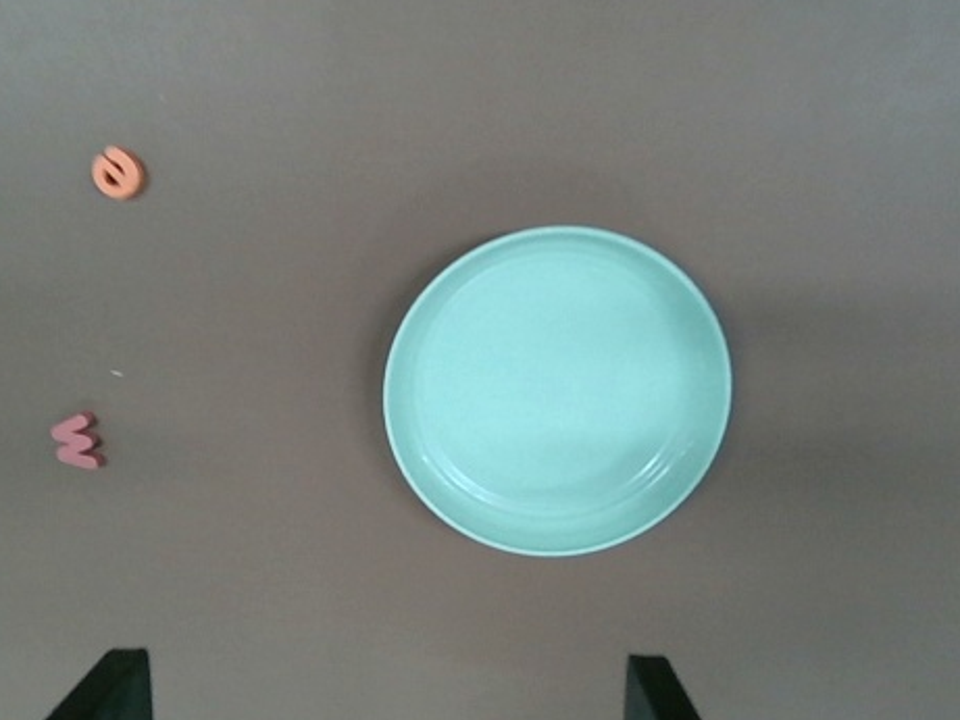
| the round mint-green plate seen at <557, 381> fingertip range | 32.9 centimeters |
